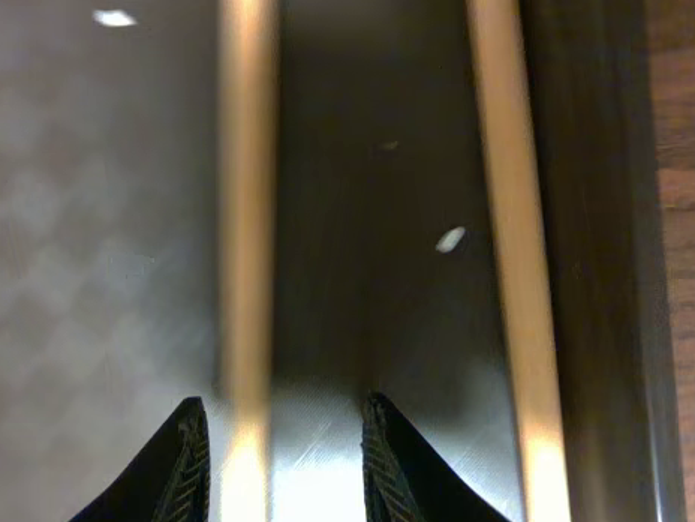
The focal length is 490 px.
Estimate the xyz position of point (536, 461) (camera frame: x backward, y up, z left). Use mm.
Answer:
(-100, -39, -37)

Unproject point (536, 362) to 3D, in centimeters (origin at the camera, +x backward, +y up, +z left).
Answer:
(-9.7, -1.9, -3.5)

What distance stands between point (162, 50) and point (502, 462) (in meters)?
0.109

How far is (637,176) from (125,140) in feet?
0.325

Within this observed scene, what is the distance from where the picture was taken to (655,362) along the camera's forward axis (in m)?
0.098

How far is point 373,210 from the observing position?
0.096 m

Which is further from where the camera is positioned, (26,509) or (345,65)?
(26,509)

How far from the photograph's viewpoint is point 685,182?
0.095 meters

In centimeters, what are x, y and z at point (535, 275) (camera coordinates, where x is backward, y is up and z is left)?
(-9.4, -0.3, -3.4)

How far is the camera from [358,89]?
93 mm

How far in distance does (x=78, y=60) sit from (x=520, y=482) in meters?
0.127

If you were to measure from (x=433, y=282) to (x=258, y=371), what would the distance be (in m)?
0.041

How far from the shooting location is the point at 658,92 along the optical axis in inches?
3.64

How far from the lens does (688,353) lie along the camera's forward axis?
3.94 inches

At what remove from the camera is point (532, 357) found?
97 mm

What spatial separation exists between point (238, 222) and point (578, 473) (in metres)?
0.084

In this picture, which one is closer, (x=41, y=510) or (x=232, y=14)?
(x=232, y=14)

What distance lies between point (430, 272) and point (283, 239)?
3.0cm

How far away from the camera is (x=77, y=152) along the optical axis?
99mm

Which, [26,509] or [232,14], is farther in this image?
[26,509]

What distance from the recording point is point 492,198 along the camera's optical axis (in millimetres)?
93
